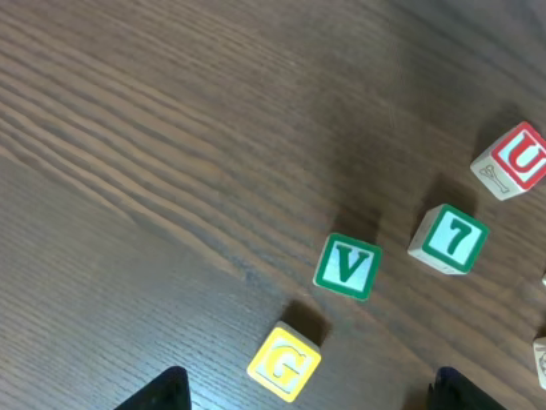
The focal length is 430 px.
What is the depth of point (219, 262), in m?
0.262
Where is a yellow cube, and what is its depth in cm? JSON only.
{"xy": [286, 360], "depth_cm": 22.9}
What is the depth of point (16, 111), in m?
0.267
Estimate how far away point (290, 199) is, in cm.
26.7
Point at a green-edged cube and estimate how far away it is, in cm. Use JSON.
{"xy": [349, 261], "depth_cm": 23.4}
